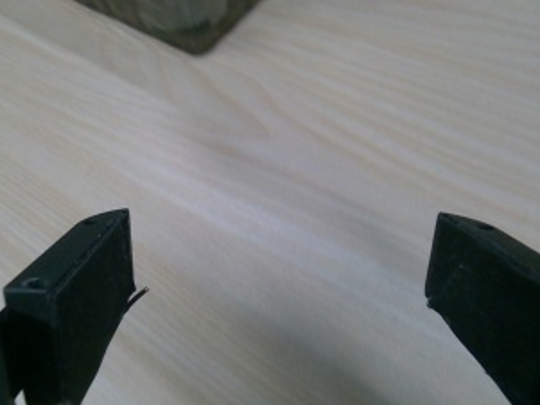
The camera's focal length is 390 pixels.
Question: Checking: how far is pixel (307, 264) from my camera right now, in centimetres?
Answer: 15.3 cm.

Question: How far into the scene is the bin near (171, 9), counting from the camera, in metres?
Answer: Estimated at 0.186 m.

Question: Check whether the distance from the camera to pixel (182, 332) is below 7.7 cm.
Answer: No

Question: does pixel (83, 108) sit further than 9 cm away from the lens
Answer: Yes

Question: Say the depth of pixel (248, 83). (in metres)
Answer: The depth is 0.198 m.

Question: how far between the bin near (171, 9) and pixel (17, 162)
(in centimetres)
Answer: About 10.4 cm apart.

